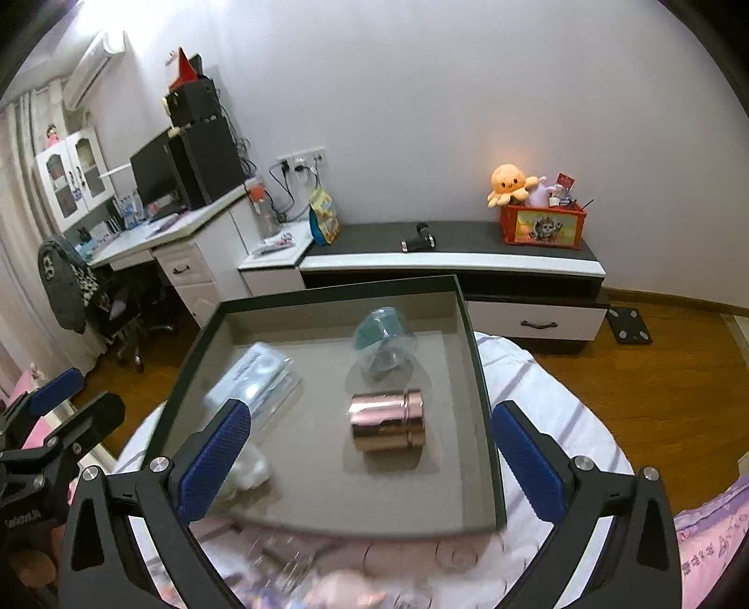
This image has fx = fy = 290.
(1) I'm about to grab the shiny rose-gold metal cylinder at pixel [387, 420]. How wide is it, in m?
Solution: Approximately 0.051 m
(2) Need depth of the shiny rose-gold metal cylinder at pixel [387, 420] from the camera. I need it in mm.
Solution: Approximately 189 mm
